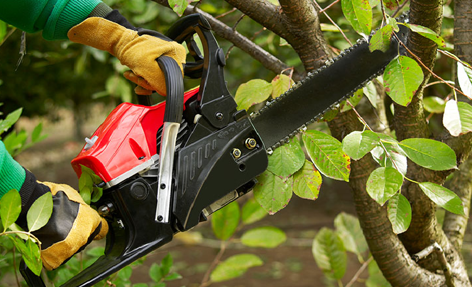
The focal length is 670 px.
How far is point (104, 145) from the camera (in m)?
1.20
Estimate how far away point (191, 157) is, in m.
1.23
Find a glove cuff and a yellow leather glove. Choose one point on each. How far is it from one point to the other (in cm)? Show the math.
Glove cuff: at (29, 196), depth ≈ 114.2 cm
Yellow leather glove: at (129, 50), depth ≈ 122.4 cm
Gap across the image ≈ 30.4 cm
Depth gap = 122.4 - 114.2 = 8.2 cm
Total distance = √(gap across the image² + depth gap²) = √(30.4² + 8.2²) = 31.5 cm
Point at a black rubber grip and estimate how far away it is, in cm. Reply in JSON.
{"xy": [172, 89], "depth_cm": 118.0}
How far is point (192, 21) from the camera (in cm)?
126.7
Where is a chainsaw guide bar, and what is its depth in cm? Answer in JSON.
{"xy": [324, 90], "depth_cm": 134.5}
